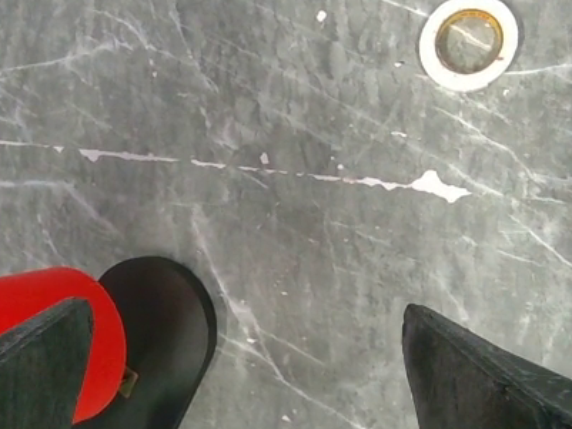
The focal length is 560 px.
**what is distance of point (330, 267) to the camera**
0.422 m

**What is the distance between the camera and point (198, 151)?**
0.454 m

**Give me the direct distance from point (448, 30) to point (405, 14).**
0.032 m

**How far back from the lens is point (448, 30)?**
0.391 m

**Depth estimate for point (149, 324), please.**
0.453 m

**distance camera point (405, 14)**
0.401 m

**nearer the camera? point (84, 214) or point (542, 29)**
point (542, 29)

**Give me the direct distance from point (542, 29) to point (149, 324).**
0.357 m

